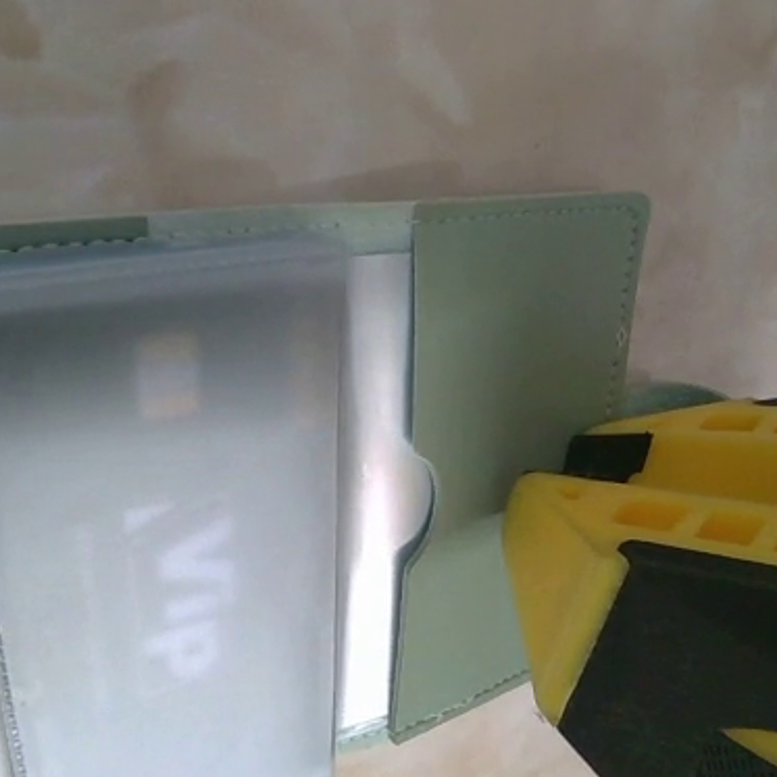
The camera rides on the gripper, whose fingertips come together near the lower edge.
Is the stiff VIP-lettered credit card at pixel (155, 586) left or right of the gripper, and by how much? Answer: 2.0 centimetres to the left.
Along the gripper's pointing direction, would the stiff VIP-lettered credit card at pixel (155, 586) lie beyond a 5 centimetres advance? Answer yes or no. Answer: No.
